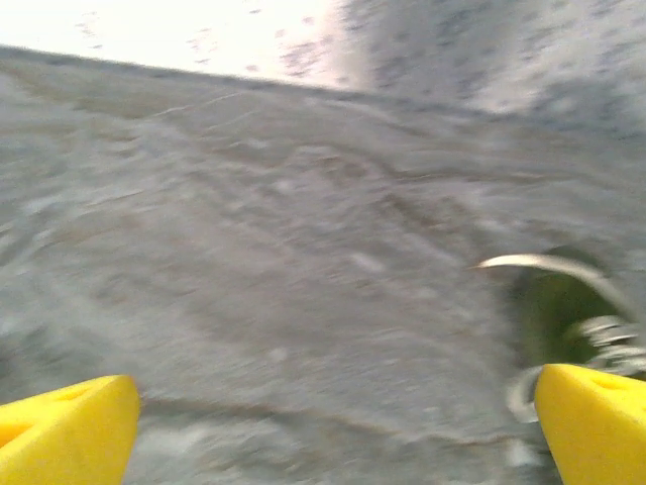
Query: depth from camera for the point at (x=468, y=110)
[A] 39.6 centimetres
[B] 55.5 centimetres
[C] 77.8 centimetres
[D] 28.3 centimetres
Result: [B] 55.5 centimetres
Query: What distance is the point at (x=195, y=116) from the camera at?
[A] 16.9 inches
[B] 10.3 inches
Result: [A] 16.9 inches
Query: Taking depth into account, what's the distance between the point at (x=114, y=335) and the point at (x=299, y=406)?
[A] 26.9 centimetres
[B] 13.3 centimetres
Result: [B] 13.3 centimetres
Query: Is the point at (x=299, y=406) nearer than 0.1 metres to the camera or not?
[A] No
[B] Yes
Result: [A] No
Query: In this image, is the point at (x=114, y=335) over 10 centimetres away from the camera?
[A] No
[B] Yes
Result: [B] Yes
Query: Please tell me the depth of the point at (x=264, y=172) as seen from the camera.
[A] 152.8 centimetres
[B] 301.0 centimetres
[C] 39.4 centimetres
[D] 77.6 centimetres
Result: [C] 39.4 centimetres
